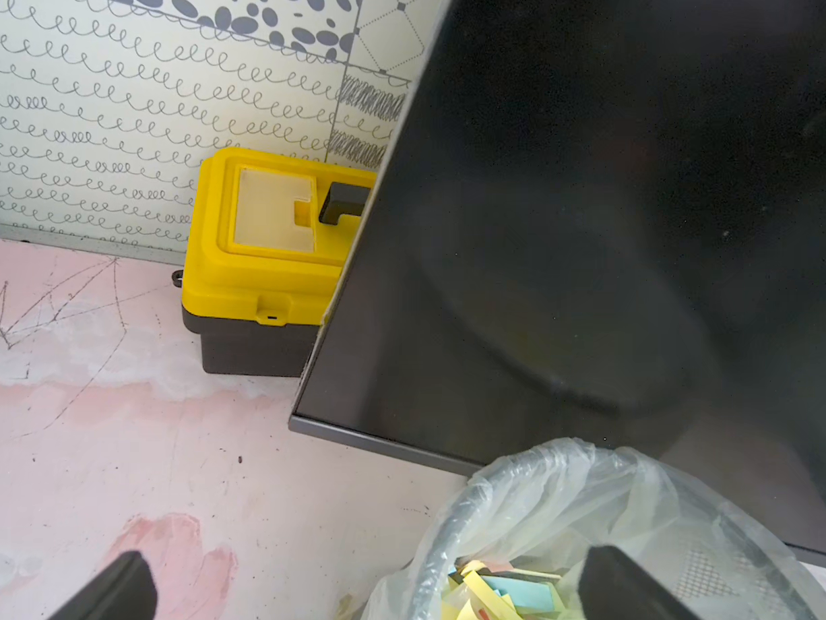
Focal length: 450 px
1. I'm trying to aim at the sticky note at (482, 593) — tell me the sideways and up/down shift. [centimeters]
Right: 8.6 cm, down: 24.2 cm.
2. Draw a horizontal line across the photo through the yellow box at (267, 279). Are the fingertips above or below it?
Below.
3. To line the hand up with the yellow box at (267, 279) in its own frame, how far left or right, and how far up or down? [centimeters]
Left: 8.5 cm, down: 5.6 cm.
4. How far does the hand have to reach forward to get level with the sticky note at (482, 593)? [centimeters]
15.6 cm.
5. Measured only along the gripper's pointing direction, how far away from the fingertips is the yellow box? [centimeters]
29.0 cm.
